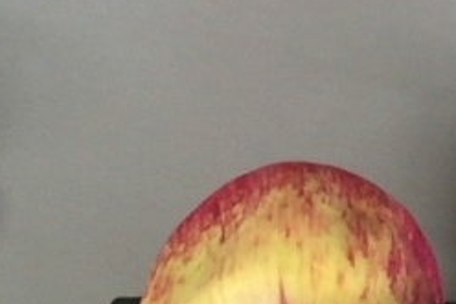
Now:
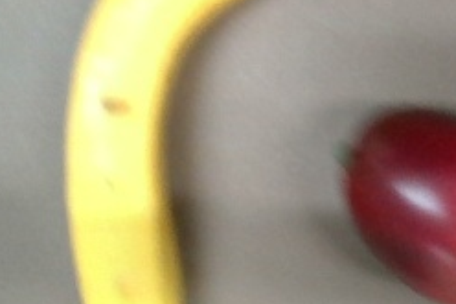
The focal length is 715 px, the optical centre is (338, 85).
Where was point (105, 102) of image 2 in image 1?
out of view
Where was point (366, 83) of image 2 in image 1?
out of view
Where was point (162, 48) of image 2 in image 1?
out of view
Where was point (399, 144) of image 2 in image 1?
out of view
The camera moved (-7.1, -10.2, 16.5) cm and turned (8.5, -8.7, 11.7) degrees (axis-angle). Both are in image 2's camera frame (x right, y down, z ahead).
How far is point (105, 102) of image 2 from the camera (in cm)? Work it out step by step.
Match in image 1: out of view, so can't triangulate
Depth ~ 24.9 cm
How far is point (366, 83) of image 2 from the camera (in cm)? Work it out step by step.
Match in image 1: out of view, so can't triangulate
Depth ~ 28.1 cm
